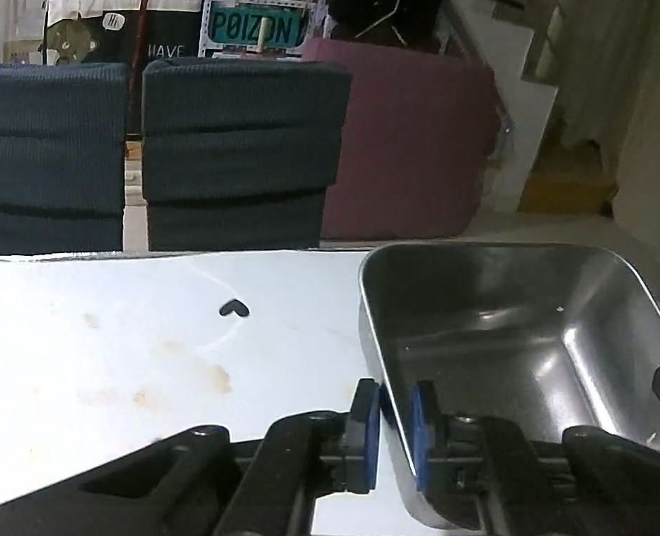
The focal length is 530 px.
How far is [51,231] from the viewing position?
872 millimetres

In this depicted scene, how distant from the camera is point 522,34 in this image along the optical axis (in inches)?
78.81

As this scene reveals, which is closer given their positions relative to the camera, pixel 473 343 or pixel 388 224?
pixel 473 343

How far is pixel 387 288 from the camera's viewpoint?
199 mm

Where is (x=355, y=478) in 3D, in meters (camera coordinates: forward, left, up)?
(0.099, -0.004, -0.041)

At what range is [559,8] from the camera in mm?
1983

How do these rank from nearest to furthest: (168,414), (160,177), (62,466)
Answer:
(62,466) < (168,414) < (160,177)

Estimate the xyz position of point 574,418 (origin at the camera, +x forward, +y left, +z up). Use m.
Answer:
(0.201, -0.102, -0.065)

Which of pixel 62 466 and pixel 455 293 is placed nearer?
pixel 455 293

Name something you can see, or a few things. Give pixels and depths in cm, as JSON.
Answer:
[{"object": "pink sofa", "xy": [414, 136], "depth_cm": 191.3}, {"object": "rectangular steel tray", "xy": [513, 341], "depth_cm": 22.0}, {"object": "white table", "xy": [82, 376], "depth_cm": 38.5}]

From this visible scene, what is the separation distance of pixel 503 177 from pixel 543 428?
2438 mm

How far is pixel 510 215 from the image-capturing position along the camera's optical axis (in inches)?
100.10

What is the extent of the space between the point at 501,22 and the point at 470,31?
0.16 metres

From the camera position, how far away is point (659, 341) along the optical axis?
19.1cm

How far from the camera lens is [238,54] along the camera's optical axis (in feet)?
5.90

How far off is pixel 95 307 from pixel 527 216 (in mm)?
2474

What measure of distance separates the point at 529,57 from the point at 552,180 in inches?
28.72

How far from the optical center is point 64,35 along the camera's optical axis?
1.66 m
